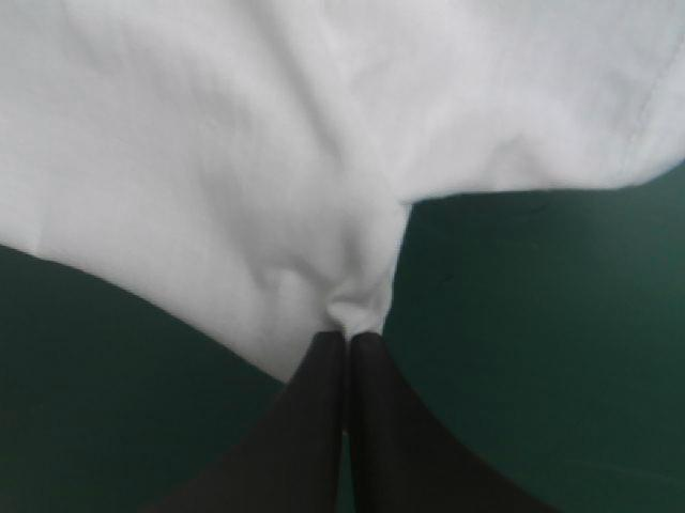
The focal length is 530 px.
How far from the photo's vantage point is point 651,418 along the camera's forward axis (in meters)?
0.16

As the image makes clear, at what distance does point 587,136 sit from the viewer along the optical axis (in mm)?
131

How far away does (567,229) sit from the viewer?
0.471 ft

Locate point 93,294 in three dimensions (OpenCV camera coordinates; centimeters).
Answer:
(-8.1, 2.0, 17.4)

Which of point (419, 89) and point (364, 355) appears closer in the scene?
point (364, 355)

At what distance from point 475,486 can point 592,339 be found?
103mm

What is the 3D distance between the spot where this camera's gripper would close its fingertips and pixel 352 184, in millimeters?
47

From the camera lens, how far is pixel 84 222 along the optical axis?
15.7 cm

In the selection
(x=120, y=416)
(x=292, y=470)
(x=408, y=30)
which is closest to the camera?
(x=292, y=470)

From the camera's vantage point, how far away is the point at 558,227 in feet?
0.47

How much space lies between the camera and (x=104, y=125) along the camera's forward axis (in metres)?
0.15

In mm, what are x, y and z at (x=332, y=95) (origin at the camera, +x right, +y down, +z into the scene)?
(-2, -34, 132)

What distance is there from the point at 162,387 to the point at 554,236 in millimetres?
135

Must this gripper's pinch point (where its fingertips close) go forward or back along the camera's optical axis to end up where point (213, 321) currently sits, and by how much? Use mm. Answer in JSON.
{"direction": "forward", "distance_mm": 37}

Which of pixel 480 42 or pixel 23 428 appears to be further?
pixel 23 428

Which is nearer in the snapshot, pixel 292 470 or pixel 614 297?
pixel 292 470

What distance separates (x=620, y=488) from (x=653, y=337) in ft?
0.17

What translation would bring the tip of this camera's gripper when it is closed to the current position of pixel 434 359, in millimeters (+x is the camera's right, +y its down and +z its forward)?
(27, 7, 40)

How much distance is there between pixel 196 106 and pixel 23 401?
5.17 inches

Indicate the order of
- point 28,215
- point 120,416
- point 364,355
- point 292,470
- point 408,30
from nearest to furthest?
point 292,470 → point 364,355 → point 408,30 → point 28,215 → point 120,416

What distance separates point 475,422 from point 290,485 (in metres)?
0.12

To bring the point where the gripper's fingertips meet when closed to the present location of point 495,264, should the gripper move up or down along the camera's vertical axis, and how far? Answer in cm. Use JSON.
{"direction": "up", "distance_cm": 2.3}

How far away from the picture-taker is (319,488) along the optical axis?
6.4 cm

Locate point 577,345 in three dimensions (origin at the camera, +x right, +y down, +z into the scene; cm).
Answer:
(6.8, 3.3, 15.3)

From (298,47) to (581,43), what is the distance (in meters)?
0.07

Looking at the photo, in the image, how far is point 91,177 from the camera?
6.07 inches

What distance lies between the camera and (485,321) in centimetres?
15.5
